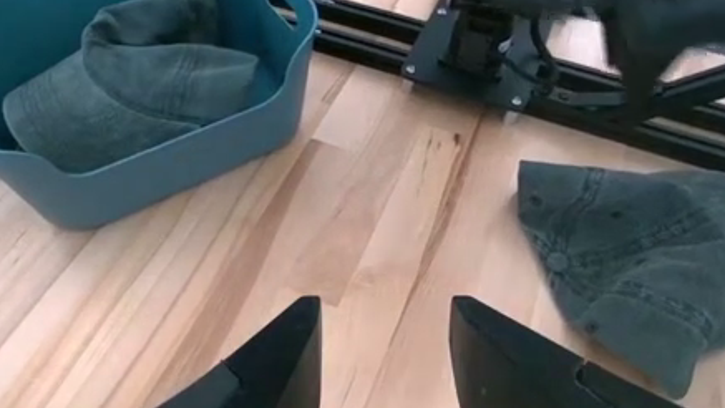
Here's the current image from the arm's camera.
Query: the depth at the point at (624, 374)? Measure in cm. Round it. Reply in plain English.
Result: Measured from the camera, the point at (624, 374) is 39 cm away.
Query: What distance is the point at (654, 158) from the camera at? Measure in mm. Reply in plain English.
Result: Seen from the camera, the point at (654, 158) lies at a depth of 516 mm.
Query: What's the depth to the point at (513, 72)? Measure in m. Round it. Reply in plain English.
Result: In camera coordinates, the point at (513, 72) has a depth of 0.54 m.
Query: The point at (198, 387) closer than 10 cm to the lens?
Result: yes
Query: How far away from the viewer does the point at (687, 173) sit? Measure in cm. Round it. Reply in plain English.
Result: From where the picture was taken, the point at (687, 173) is about 44 cm away.
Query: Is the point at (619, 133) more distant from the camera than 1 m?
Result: no
